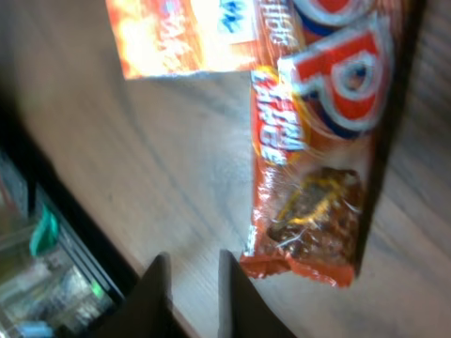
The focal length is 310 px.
Prompt: Answer right or left: which side of the wrapper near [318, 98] is the gripper on in the image?
Response: left

Prompt: With the wrapper as the goal, is the required motion of the shiny orange-red snack packet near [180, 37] to the left or to the right in the image?
Response: right

Prompt: In the wrist camera image, which vertical direction is the shiny orange-red snack packet from the wrapper? Reply with down or up.
Response: up

